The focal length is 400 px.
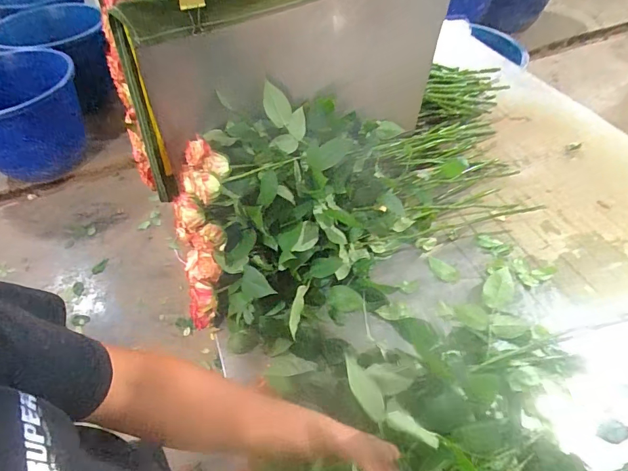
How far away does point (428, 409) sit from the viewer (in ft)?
1.603

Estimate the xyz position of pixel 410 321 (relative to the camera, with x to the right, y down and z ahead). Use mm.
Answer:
(147, 133, 639)

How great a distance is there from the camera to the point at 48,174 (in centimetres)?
192.0

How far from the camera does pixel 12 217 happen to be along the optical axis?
6.073ft

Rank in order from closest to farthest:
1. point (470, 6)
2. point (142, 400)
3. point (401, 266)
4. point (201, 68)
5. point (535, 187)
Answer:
1. point (142, 400)
2. point (201, 68)
3. point (401, 266)
4. point (535, 187)
5. point (470, 6)

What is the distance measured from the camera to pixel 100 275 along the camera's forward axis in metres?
1.647

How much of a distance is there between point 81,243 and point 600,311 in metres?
1.856

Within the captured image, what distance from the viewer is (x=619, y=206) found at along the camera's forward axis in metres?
0.820

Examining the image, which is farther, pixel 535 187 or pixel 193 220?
pixel 535 187

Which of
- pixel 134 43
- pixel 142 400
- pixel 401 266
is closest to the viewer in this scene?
pixel 142 400

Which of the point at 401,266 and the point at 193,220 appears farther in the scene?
the point at 401,266

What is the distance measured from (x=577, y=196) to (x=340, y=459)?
72.2 cm

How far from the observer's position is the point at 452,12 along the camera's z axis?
7.158 feet

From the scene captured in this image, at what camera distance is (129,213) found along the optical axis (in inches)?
71.49

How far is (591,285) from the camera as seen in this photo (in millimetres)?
697

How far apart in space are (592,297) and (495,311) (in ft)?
0.544

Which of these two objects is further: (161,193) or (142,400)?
(161,193)

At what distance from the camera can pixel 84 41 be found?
183.5 cm

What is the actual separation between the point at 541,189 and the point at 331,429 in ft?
2.216

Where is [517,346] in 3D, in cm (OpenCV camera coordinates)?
(29.0, 16.0, 60.9)

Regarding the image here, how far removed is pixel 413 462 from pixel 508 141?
0.755 metres

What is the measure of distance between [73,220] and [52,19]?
1.284m

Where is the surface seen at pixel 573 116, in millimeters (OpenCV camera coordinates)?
(583, -269, 970)
